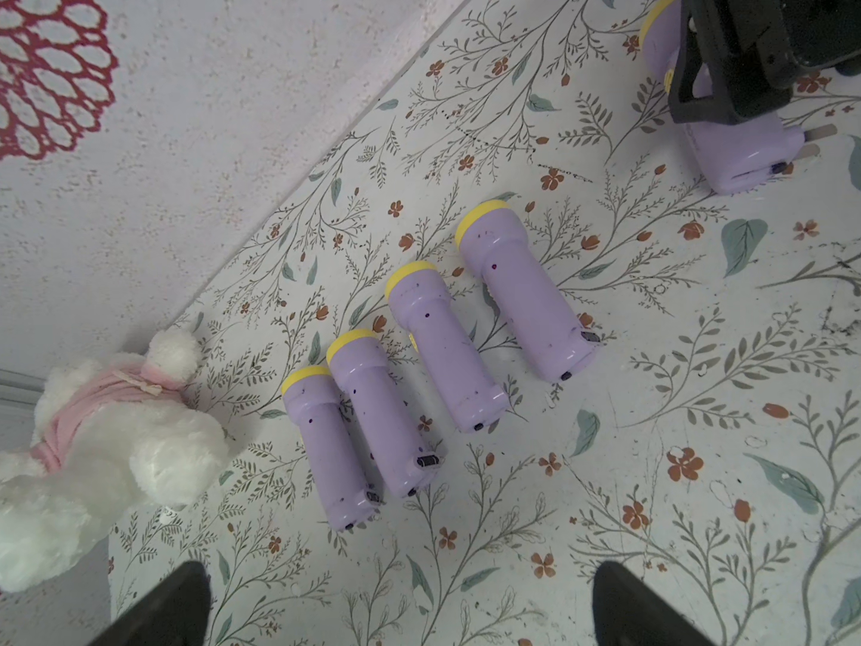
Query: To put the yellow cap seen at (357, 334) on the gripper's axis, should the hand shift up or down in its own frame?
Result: down
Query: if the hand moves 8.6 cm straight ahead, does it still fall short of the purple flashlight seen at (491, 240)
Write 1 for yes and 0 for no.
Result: 1
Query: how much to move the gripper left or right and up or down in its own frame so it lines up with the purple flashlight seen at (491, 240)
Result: right: 55 mm and up: 32 mm
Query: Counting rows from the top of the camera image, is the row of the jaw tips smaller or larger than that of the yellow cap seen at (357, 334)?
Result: larger
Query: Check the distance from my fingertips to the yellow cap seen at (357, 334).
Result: 228 mm
